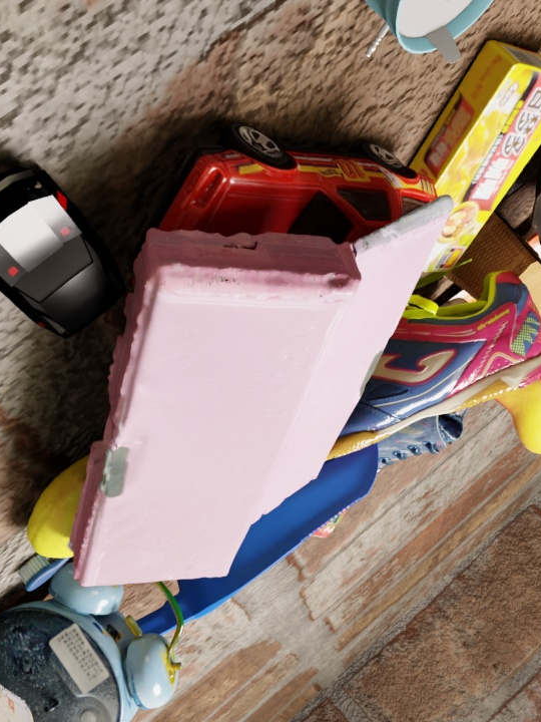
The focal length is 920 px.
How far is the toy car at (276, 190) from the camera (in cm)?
45.6
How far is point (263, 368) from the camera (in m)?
0.431
